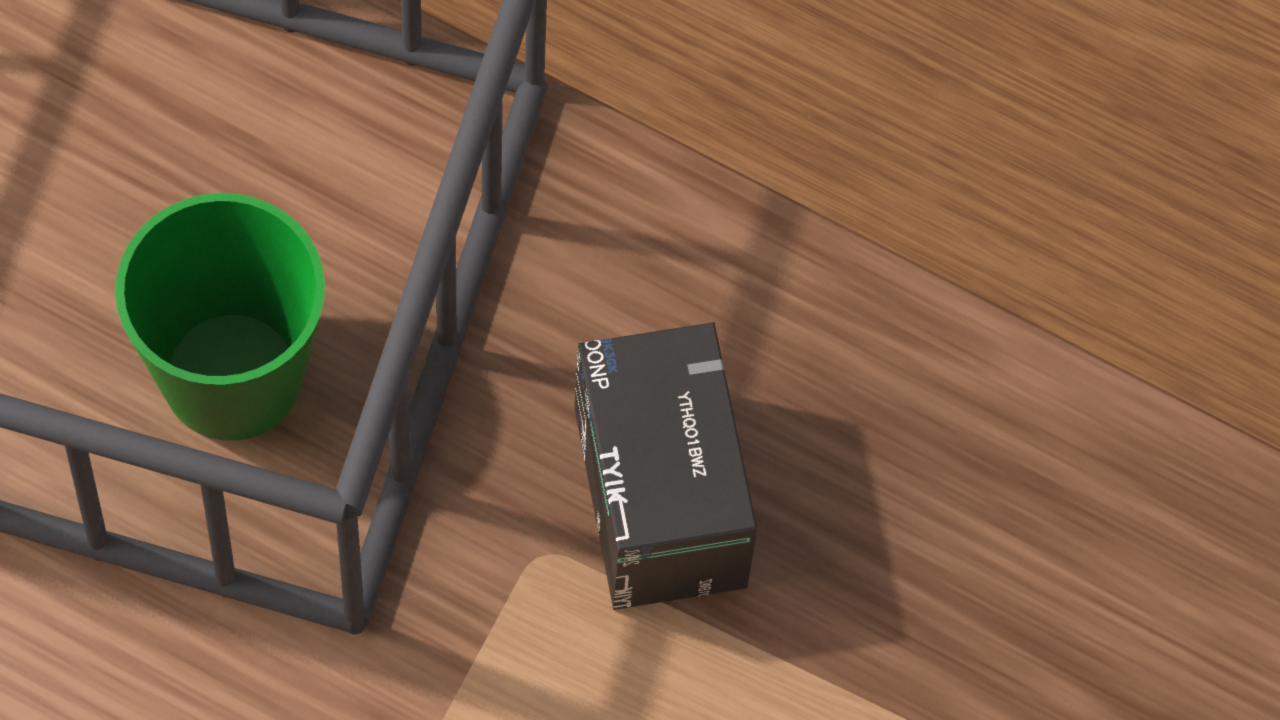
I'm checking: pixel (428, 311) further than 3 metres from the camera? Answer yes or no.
No.
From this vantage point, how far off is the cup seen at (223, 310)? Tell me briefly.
Depth: 1.53 metres.
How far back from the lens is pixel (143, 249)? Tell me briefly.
Its depth is about 1.47 metres.
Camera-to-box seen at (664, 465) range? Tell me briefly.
1.46 metres or so.
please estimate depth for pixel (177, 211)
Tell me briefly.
Roughly 1.47 metres.
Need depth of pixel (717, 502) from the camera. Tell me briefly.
1.45 metres.
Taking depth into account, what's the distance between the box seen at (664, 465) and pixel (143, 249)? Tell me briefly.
Close to 0.19 metres.
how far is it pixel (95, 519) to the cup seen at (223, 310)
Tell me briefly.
Estimated: 0.10 metres.
